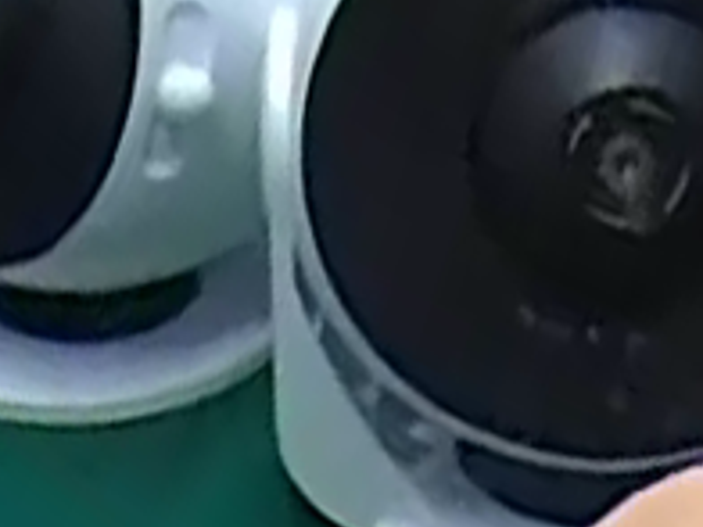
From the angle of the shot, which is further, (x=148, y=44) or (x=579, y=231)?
(x=148, y=44)

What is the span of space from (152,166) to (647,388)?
9.4 cm

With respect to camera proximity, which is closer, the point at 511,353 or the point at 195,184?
the point at 511,353

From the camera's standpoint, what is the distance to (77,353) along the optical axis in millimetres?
411

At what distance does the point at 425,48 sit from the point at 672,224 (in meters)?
0.05

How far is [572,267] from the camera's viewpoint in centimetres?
32.2

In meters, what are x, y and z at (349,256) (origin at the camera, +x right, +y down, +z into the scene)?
(0.000, -0.001, 0.330)

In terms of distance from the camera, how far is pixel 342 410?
353mm

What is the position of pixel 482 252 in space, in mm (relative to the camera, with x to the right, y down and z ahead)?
(20, -2, 325)

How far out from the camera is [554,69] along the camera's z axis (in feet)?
1.05

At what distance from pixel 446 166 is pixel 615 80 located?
0.113 ft

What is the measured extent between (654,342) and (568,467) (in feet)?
0.09

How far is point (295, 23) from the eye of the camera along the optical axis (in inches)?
13.19

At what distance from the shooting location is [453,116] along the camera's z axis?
33.2cm

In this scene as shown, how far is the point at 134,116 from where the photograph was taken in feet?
1.17

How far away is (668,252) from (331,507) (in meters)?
0.08

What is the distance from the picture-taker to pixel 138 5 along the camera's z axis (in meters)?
0.35

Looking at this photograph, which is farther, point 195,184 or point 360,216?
point 195,184

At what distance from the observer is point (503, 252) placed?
324mm

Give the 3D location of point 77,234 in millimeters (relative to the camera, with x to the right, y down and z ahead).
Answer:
(-49, -5, 375)

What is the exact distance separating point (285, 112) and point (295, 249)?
0.079ft
